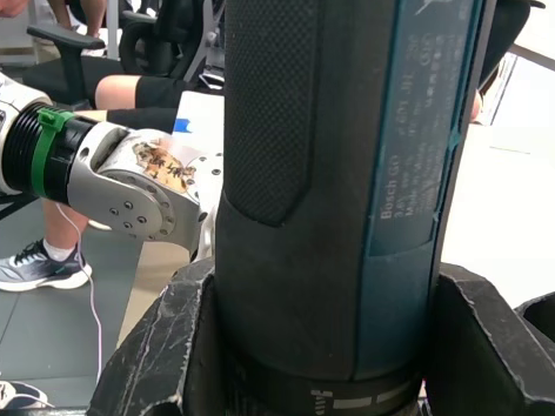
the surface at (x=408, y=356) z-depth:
2.9 inches
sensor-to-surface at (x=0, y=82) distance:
10.5 inches
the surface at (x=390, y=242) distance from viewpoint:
2.4 inches
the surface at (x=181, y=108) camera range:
23.4 inches
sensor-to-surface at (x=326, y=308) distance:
2.5 inches
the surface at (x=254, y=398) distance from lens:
3.0 inches
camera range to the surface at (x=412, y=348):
2.9 inches
